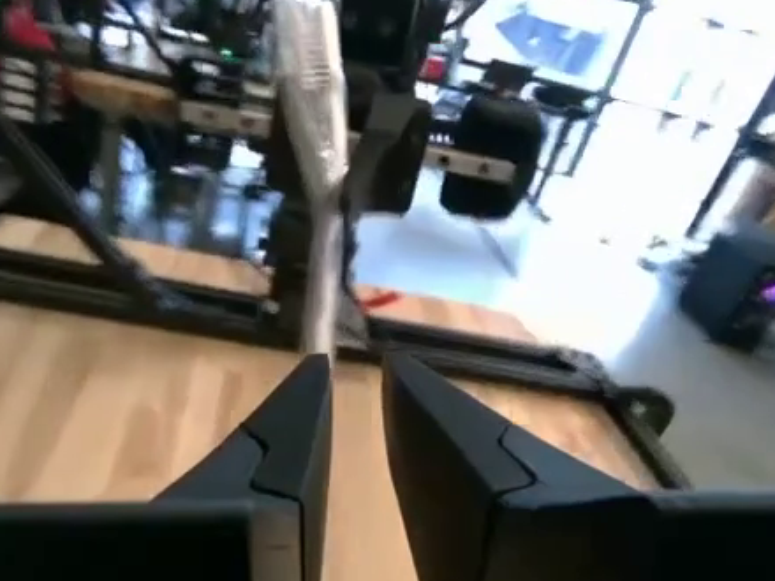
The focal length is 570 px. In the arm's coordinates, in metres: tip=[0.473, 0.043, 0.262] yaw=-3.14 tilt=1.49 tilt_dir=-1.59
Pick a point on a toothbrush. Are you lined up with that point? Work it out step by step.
Toothbrush: at (307, 95)
Going straight down, the gripper lands: below the image
Gap right in the image ~ -0.020 m
Gap up in the image ~ 0.114 m
Image right, in the arm's axes = (cos(yaw), sin(yaw)) = (cos(-3.14), sin(-3.14)) = (-1.000, -0.002)
Image up, in the arm's axes = (-sin(yaw), cos(yaw)) = (0.002, -1.000)
Move = gap right * image right + gap up * image up = -0.020 * (-1.000, -0.002) + 0.114 * (0.002, -1.000) = (0.020, -0.114) m
Goal = tip + move = (0.473, 0.043) + (0.020, -0.114) = (0.493, -0.071) m
Distance to move = sqrt(0.020**2 + (-0.114)**2) = 0.116 m
Lined up (within 0.02 m)? 0.116 >= 0.02, so no
